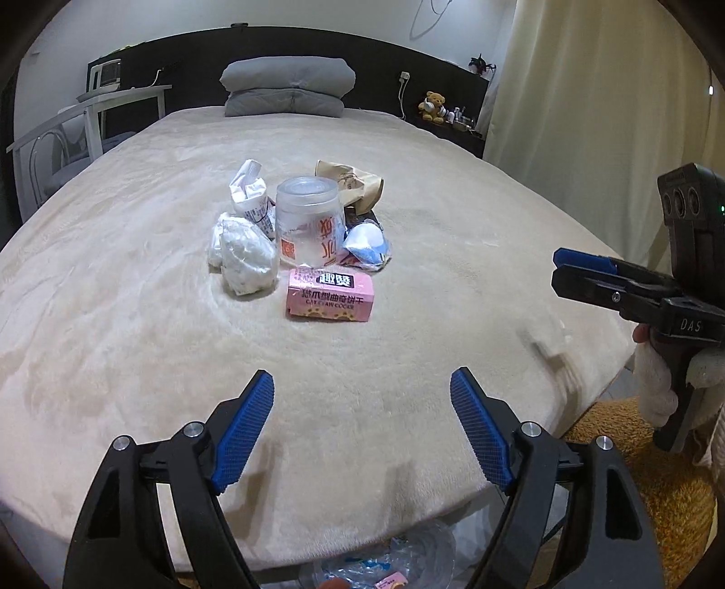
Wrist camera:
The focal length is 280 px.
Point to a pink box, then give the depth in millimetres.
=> (330, 295), 203 mm
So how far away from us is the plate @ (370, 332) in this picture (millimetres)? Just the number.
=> not visible
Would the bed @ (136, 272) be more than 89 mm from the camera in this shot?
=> yes
